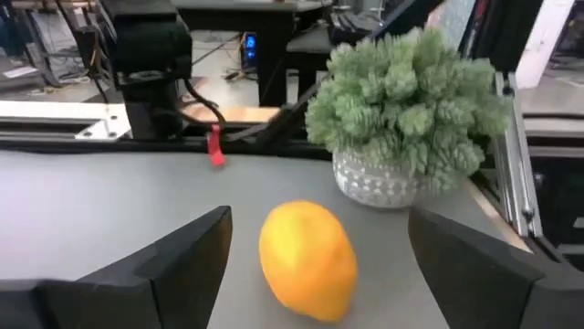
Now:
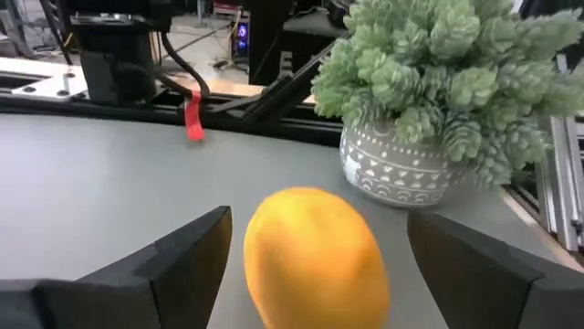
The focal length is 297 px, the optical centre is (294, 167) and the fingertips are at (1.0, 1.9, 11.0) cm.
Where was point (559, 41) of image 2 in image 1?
[477, 83]
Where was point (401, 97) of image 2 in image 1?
[366, 131]
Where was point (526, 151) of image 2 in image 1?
[464, 163]
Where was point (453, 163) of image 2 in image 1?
[414, 174]
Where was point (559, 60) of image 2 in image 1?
[497, 84]
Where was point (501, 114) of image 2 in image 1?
[442, 137]
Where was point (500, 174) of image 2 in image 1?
[446, 181]
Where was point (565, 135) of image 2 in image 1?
[517, 141]
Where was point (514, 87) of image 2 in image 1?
[447, 117]
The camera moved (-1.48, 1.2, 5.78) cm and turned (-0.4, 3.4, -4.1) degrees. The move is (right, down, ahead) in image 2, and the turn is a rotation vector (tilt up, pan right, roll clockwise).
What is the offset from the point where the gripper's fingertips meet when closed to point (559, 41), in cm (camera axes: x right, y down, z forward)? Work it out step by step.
Match in image 1: (477, 83)
Lens distortion: small
Without the rotation = (477, 83) rotated by (0.4, -3.4, 4.1) degrees = (459, 96)
Parallax in x = 459 - 559 = -100 px
Pixels from centre = 459 - 294 = 165 px
Depth = (focal length * move right - pixels from centre * move ahead) / parallax = (297 * (-1.48) - 165 * 5.78) / (-100) = (-439.56 - 953.7) / (-100) = -1393.26 / (-100) = 13.9 cm
Right of the camera: about 12.6 cm
Down from the camera: about -6.0 cm
From the fingertips = (right, down, depth) - fingertips = (12.6, -6.0, 13.9) - (1.0, 1.9, 11.0) = (11.6, -7.9, 2.9) cm
Would the fingertips close on that exact spot? no
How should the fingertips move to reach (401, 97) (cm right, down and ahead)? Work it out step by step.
Match in image 1: (366, 131)
Lens distortion: small
Without the rotation = (366, 131) rotated by (0.4, -3.4, 4.1) degrees = (350, 134)
Parallax in x = 350 - 401 = -51 px
Pixels from centre = 350 - 294 = 56 px
Depth = (focal length * move right - pixels from centre * move ahead) / parallax = (297 * (-1.48) - 56 * 5.78) / (-51) = (-439.56 - 323.68) / (-51) = -763.24 / (-51) = 15.0 cm
Right of the camera = (x - centre x) * depth / focal length = (401 - 294) * 15.0 / 297 = 5.4 cm
Down from the camera = (y - centre y) * depth / focal length = (97 - 167) * 15.0 / 297 = -3.5 cm
From the fingertips = (right, down, depth) - fingertips = (5.4, -3.5, 15.0) - (1.0, 1.9, 11.0) = (4.4, -5.4, 4.0) cm
Would the fingertips close on that exact spot? no
